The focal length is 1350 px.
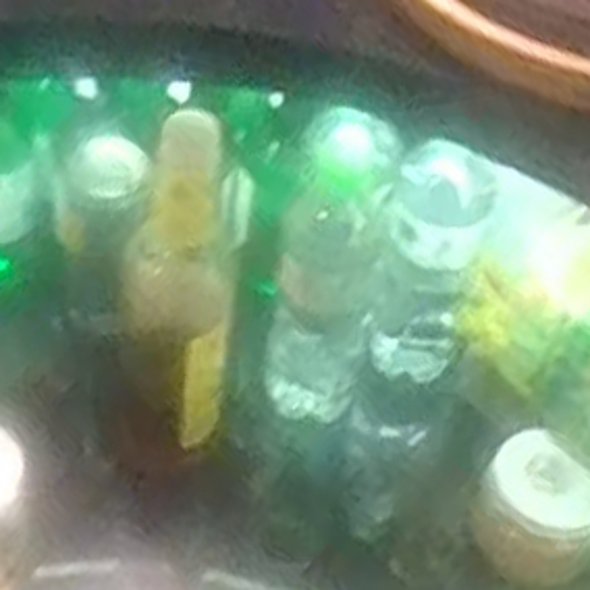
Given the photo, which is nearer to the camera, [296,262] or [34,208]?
[296,262]

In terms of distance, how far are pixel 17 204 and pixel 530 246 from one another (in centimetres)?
34.7

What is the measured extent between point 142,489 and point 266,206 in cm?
21.0

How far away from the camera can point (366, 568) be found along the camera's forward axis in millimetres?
1033

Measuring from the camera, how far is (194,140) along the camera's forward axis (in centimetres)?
69.3

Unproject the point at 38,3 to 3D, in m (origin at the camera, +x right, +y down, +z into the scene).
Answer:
(-0.136, -0.155, 0.703)

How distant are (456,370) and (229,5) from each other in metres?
0.34

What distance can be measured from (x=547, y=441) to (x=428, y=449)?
17.8 cm

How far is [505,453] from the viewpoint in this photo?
0.82m

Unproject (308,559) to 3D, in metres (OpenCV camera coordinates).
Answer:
(0.009, 0.194, 1.014)

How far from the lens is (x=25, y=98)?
0.87 m

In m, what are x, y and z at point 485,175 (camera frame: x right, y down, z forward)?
(0.114, -0.072, 0.816)

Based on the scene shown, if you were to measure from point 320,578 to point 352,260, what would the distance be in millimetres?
325

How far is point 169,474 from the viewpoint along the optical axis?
911mm

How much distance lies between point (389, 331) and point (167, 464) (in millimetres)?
172

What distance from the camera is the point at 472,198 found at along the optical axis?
816 mm

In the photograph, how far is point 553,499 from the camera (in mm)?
809

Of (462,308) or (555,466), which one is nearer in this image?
(555,466)

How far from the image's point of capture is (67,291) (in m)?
0.95

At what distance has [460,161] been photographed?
810mm
